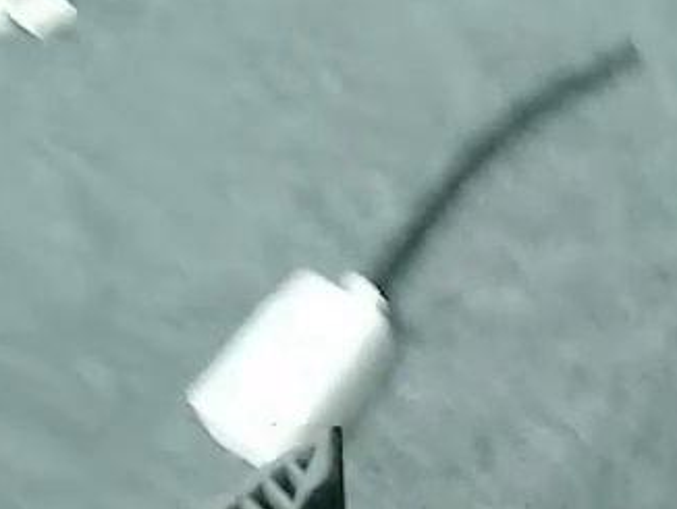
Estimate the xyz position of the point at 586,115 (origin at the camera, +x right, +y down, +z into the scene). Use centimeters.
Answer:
(7.7, -4.4, 28.8)

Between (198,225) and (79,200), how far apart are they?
4.2 cm

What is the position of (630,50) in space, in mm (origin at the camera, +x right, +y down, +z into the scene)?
(95, -67, 301)

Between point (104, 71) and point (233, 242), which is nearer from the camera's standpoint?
point (233, 242)

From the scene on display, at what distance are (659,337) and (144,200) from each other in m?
0.161

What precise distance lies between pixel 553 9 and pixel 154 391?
182 mm

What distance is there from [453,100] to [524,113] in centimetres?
2.4

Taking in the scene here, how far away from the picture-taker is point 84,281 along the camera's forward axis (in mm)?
285

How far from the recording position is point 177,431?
25.1 cm

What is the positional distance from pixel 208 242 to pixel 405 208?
0.196ft

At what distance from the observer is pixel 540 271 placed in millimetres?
258

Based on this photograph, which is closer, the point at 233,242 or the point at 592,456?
the point at 592,456

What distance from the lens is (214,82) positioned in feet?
1.069

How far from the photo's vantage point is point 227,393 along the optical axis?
0.233 m

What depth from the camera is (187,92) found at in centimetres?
32.5

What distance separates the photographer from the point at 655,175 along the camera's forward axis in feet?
0.886

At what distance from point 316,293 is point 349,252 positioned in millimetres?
31

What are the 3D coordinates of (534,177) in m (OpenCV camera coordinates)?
(0.059, -0.023, 0.277)

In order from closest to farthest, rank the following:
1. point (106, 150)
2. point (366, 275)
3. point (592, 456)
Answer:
point (592, 456) → point (366, 275) → point (106, 150)

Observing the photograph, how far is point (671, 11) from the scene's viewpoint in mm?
308

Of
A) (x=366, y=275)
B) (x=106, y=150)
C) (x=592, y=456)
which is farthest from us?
(x=106, y=150)

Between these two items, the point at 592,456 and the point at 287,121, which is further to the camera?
the point at 287,121

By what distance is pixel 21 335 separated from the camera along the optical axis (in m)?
0.278
